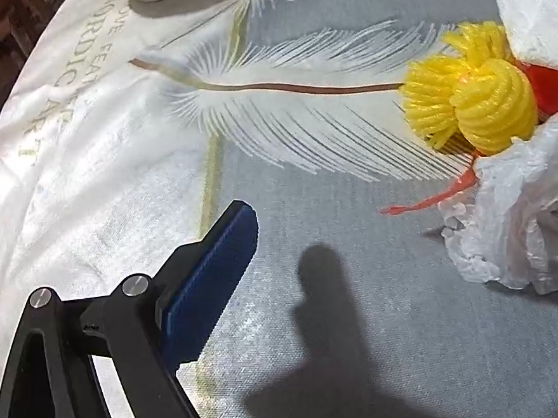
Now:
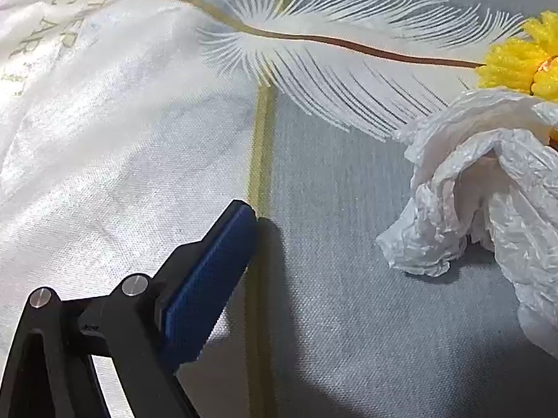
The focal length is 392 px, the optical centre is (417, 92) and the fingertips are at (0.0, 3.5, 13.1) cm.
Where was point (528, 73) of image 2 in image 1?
[447, 86]
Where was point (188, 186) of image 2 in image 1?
[154, 228]
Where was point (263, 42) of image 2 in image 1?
[216, 97]
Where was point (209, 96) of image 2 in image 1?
[170, 152]
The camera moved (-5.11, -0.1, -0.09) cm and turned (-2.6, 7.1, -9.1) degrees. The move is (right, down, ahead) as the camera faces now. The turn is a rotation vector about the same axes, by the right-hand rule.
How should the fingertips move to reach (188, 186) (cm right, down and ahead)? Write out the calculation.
Match in image 1: (154, 228)
Lens distortion: too large to triangulate
Depth by eye ≈ 11.6 cm
Right of the camera ≈ -7.9 cm
Down from the camera ≈ 3.3 cm
Offset = (right, down, depth) − fingertips = (-7.9, 3.3, 11.6) − (0.0, 3.5, 13.1) = (-7.9, -0.2, -1.5) cm
Between the fingers? no
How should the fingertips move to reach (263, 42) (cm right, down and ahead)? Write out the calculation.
Match in image 1: (216, 97)
Lens distortion: too large to triangulate
Depth by eye ≈ 16.2 cm
Right of the camera ≈ -6.8 cm
Down from the camera ≈ -2.2 cm
Offset = (right, down, depth) − fingertips = (-6.8, -2.2, 16.2) − (0.0, 3.5, 13.1) = (-6.8, -5.7, 3.1) cm
Between the fingers? no
